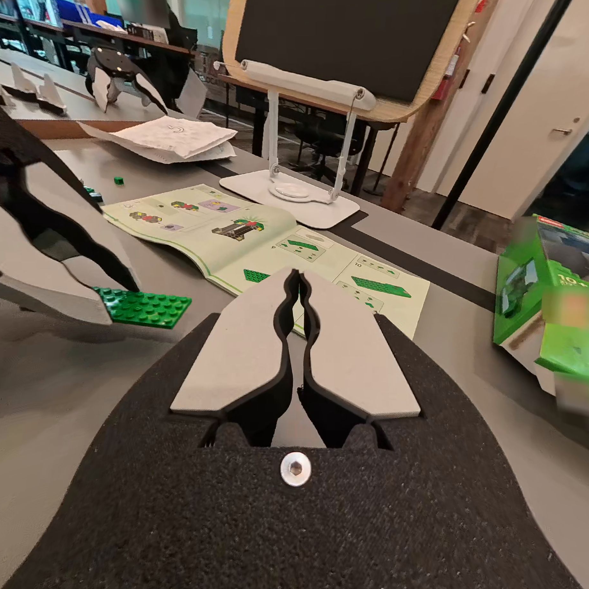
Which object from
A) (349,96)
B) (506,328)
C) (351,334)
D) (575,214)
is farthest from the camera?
(575,214)

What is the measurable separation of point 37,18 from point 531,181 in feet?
21.980

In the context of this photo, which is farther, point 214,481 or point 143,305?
point 143,305

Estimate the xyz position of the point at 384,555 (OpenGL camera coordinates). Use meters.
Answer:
(0.014, -0.040, -0.040)

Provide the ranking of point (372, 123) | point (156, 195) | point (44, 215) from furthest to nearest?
point (372, 123)
point (156, 195)
point (44, 215)

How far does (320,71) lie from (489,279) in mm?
366

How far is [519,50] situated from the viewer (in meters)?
2.360

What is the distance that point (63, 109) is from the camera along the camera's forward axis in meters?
0.478

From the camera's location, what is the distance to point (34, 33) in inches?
120.69

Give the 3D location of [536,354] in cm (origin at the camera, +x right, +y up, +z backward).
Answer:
(20.9, -5.2, -22.1)

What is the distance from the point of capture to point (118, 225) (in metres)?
0.300

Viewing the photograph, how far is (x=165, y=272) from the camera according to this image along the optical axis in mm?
255

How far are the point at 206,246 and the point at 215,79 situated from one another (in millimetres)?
5968

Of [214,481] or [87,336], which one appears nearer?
[214,481]

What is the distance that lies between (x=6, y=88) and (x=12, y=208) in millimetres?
679

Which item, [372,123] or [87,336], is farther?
[372,123]

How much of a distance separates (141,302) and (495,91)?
3.833 metres

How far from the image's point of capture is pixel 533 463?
0.570 feet

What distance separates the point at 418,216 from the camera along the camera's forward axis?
2470 millimetres

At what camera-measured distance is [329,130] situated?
1.573 meters

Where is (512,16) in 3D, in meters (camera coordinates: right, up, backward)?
(1.968, 2.523, -2.262)

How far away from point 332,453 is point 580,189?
4034 mm

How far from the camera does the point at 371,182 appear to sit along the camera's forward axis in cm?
316.0
